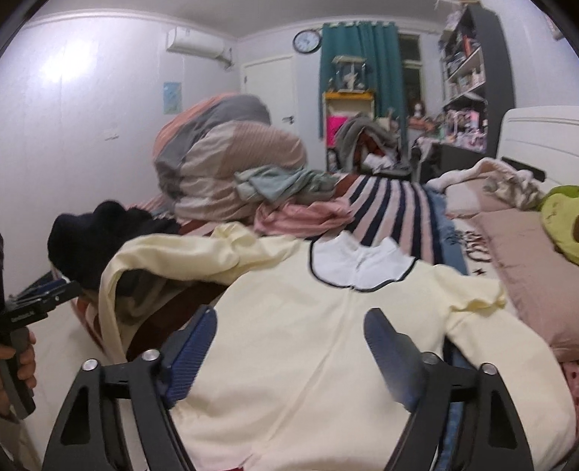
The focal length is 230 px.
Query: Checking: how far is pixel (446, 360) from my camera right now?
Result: 23.8 cm
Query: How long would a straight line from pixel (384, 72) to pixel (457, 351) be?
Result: 307.1 cm
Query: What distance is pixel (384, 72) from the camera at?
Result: 217.5 cm
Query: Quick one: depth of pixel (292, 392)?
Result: 22.1 cm
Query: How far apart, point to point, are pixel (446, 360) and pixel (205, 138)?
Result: 88.3 cm
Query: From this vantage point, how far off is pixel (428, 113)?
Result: 226.4 cm
